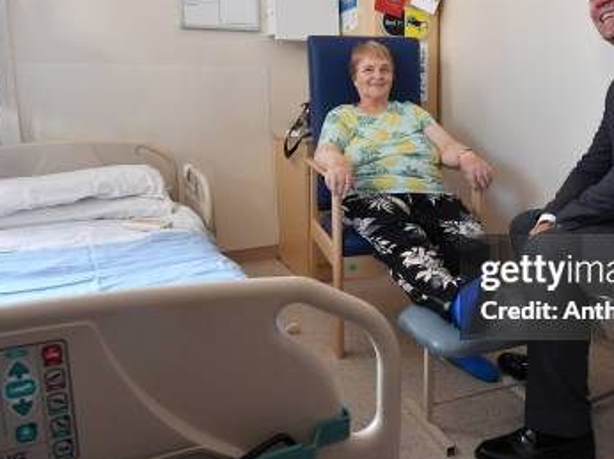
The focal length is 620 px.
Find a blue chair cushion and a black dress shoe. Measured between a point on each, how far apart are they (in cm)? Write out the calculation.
Blue chair cushion: at (446, 335), depth ≈ 162.1 cm
Black dress shoe: at (536, 452), depth ≈ 157.4 cm
Offset in the image plane ≈ 36.0 cm
Depth offset = 162.1 - 157.4 = 4.7 cm
Distance = sqrt(offset in the image plane^2 + depth offset^2) = sqrt(36.0^2 + 4.7^2) = 36.3 cm
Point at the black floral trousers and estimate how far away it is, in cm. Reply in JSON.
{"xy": [419, 241], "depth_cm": 194.9}
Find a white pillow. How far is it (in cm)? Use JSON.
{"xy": [73, 213], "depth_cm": 224.8}
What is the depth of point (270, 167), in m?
3.195
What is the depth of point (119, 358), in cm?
81.2
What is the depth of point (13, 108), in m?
2.582
